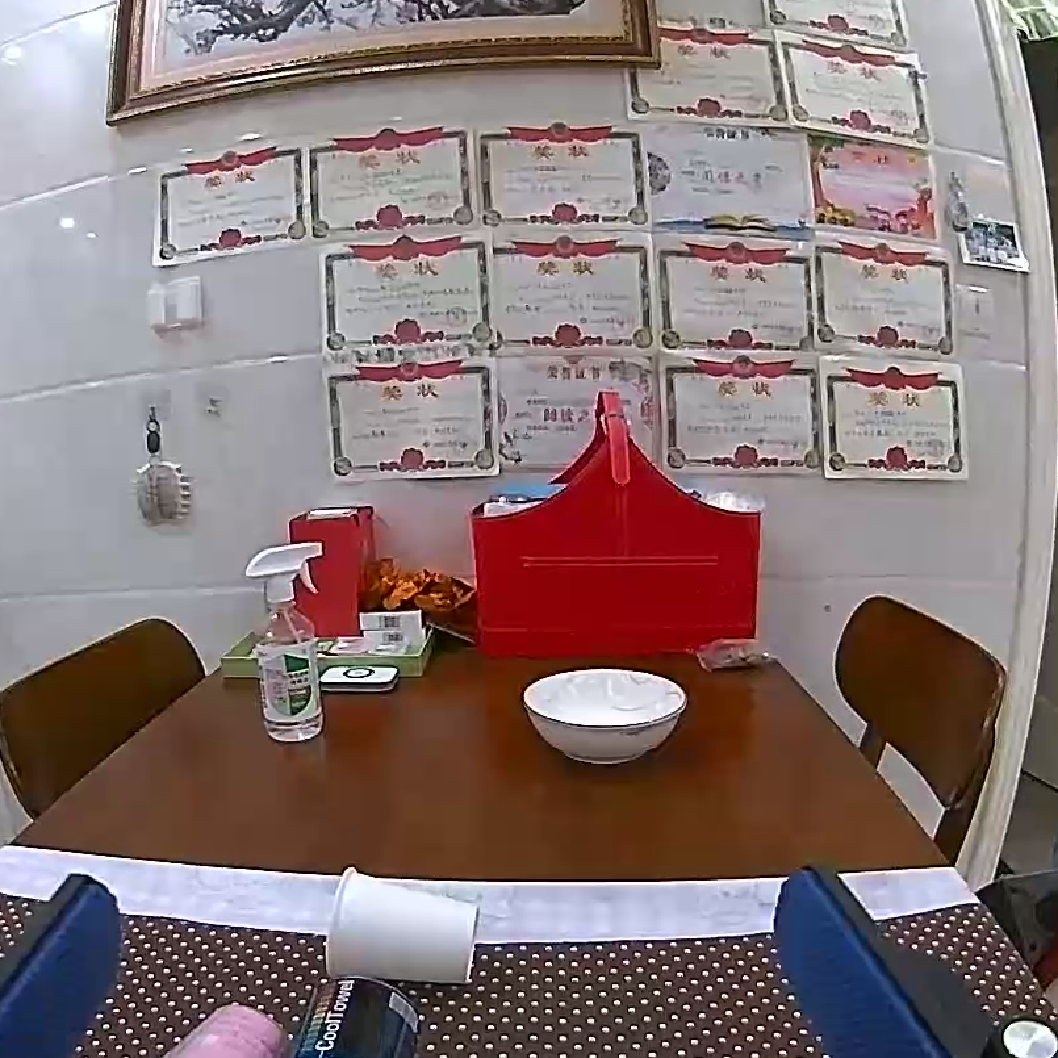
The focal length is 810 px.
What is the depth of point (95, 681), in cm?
99.9
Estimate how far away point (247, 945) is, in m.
0.54
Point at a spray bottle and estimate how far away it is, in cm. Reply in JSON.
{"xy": [287, 645], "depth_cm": 87.9}
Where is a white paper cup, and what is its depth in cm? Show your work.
Location: (389, 929)
Endpoints: (331, 921), (473, 940)
Size in pixels = √((473 - 331)² + (940 - 921)²) = 143 px
Actual size ≈ 8.9 cm
Distance = focal length · actual size / size in pixels = 810 · 8.9 / 143 = 50.4 cm
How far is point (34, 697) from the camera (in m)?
0.89
